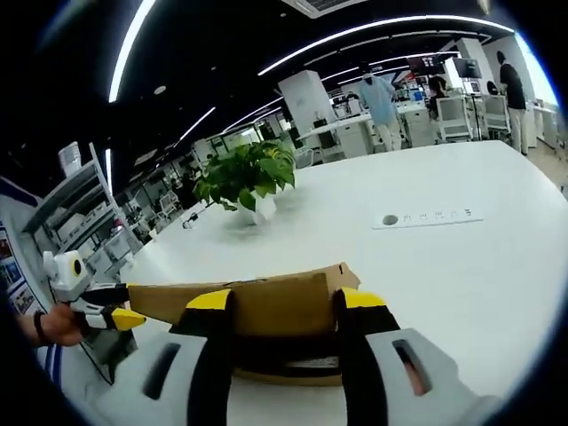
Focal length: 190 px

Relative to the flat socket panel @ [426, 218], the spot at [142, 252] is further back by 29.3 inches.
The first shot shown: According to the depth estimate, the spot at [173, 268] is 25.8 inches from the camera.
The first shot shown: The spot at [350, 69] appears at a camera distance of 171.2 inches.
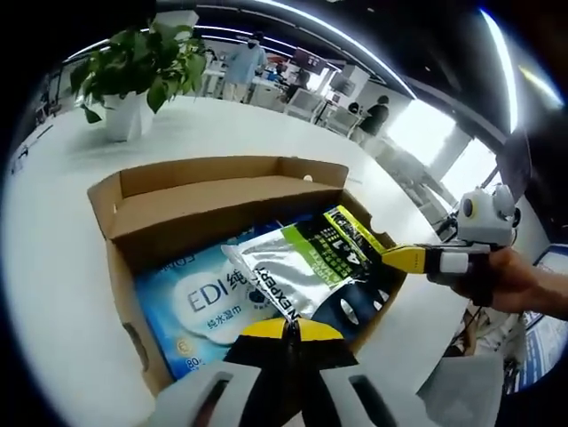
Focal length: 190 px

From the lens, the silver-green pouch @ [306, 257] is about 6.1 inches away.
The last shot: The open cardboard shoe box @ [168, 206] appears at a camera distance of 5.7 inches.
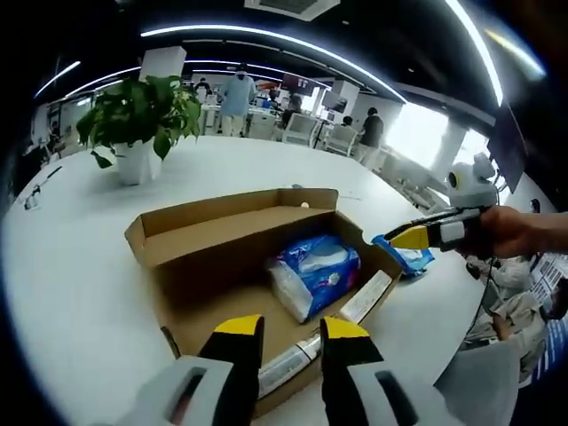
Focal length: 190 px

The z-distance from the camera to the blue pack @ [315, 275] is 9.4 inches.
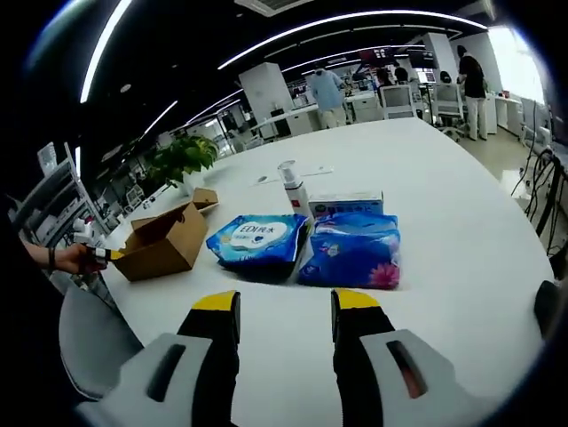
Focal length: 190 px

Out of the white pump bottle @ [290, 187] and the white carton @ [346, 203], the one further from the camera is the white pump bottle.
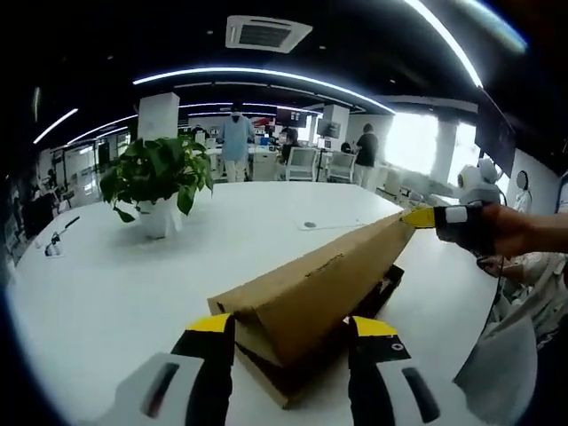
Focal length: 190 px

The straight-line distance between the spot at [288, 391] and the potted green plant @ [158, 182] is 19.2 inches.
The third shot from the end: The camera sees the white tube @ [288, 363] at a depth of 6.3 inches.
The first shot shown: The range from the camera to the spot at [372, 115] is 85.2 inches.
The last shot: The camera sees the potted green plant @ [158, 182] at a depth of 13.9 inches.
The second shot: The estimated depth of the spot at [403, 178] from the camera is 98.6 inches.
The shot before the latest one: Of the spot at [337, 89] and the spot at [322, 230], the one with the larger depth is the spot at [337, 89].
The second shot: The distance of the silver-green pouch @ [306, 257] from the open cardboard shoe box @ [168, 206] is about 5.2 inches.
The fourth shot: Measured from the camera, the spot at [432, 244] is 8.1 inches away.
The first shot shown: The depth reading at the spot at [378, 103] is 77.0 inches.
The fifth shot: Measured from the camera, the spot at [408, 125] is 143.0 inches away.
